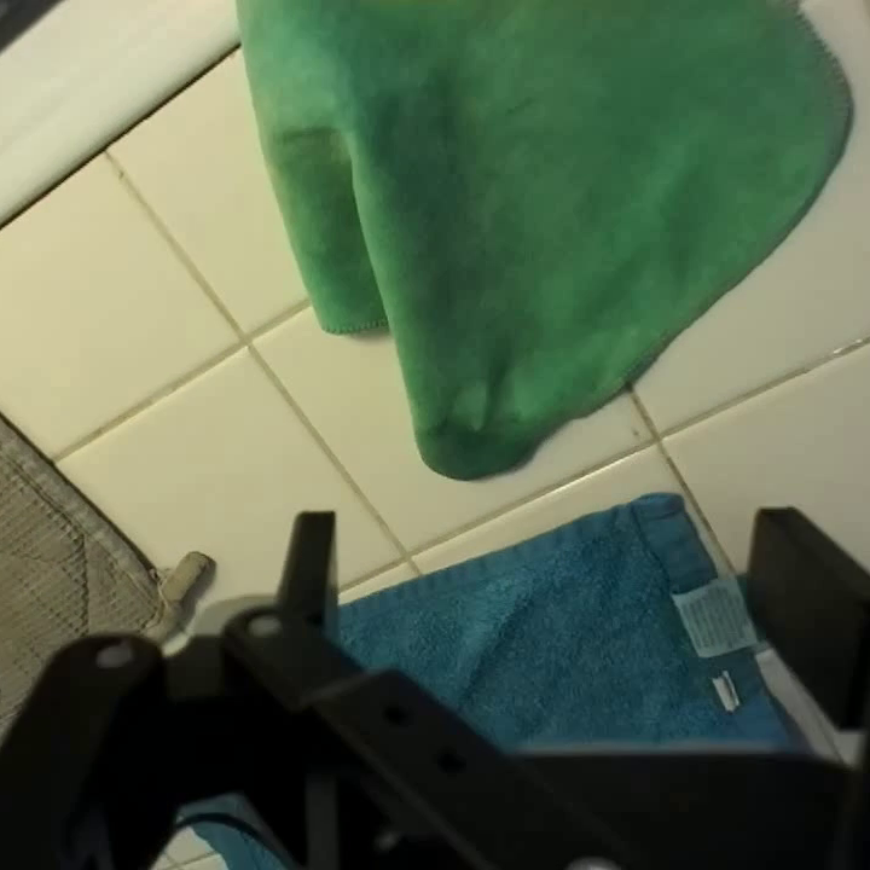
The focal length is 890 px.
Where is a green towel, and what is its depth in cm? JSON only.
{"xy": [554, 158], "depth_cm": 27.9}
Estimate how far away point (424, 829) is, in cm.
7.9
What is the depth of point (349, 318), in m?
0.306
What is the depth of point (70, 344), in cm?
34.7
